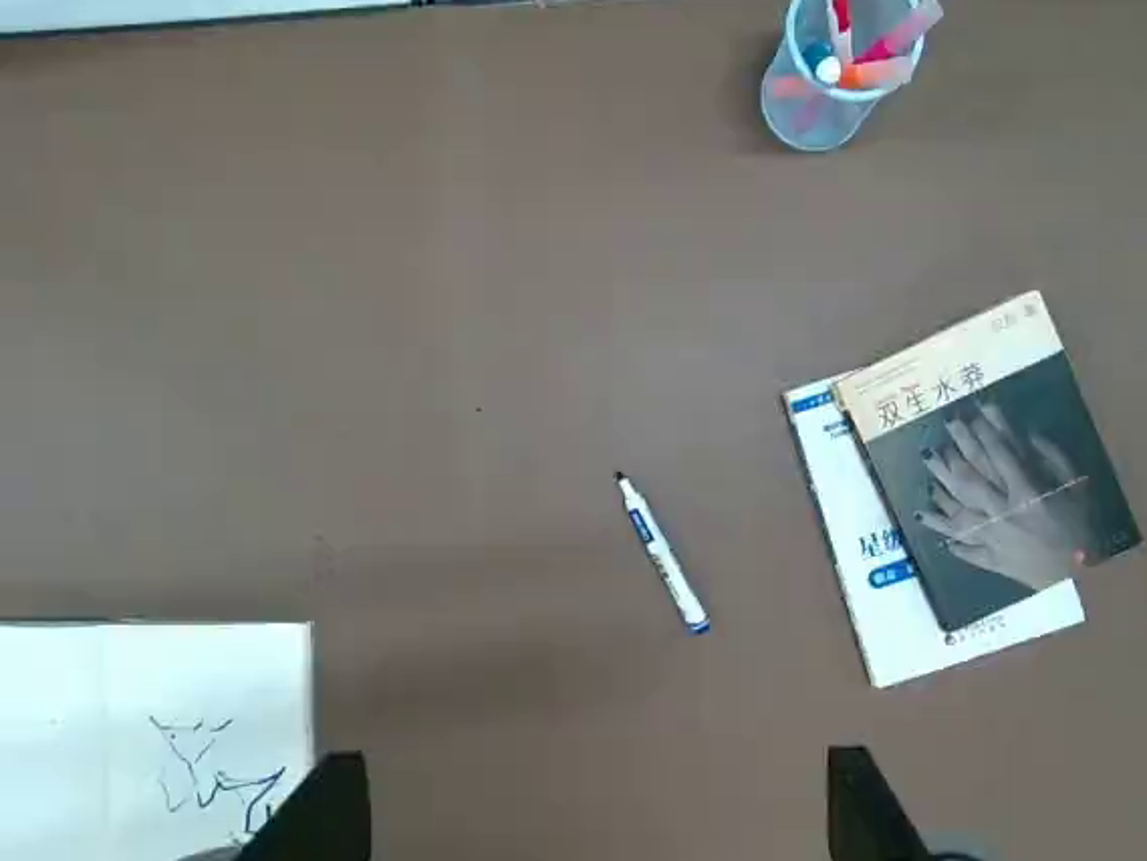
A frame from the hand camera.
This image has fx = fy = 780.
Q: How far is the marker seen at (648, 527) located from the notebook seen at (974, 424)?
[A] 0.255 metres [B] 0.124 metres
A: [A]
Q: need width of the notebook seen at (974, 424)
[A] 0.165 metres [B] 0.109 metres
A: [A]
Q: How far does the marker seen at (648, 527) lie from the point of view of this shot?
[A] 1.080 metres [B] 0.320 metres [C] 0.588 metres [D] 0.174 metres
A: [C]
Q: Depth to the notebook seen at (974, 424), please.
[A] 0.128 metres [B] 0.580 metres [C] 0.273 metres
A: [B]
